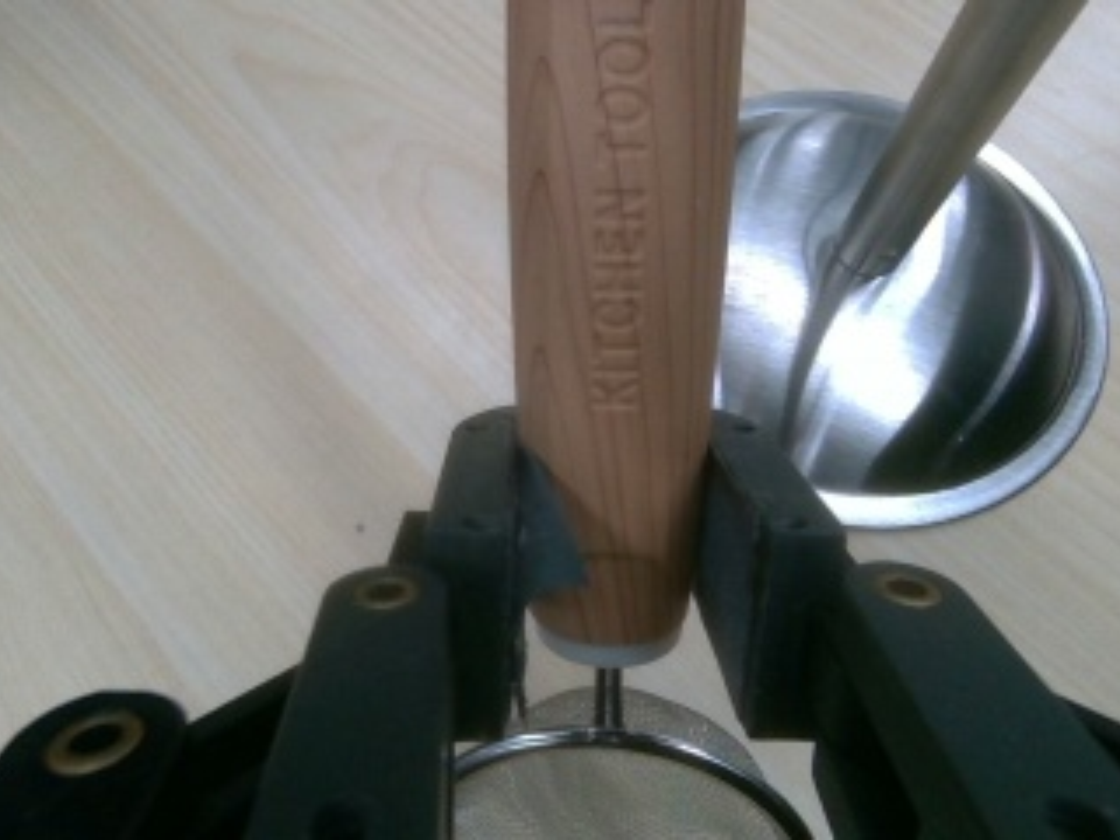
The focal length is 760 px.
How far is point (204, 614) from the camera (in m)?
0.200
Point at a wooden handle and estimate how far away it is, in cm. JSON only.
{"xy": [624, 64], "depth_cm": 7.4}
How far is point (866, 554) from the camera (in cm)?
19.9
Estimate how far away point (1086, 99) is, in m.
0.247
